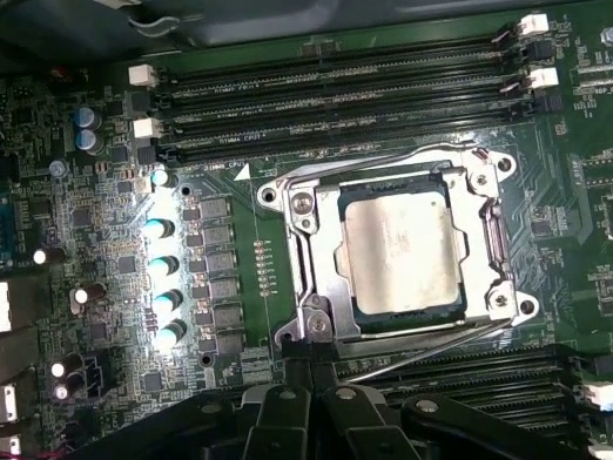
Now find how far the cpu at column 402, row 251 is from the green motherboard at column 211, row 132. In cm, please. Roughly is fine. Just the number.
9
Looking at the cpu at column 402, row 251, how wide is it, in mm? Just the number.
42
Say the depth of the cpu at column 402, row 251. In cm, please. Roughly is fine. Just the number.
18
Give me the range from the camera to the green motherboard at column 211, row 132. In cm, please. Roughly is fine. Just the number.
19
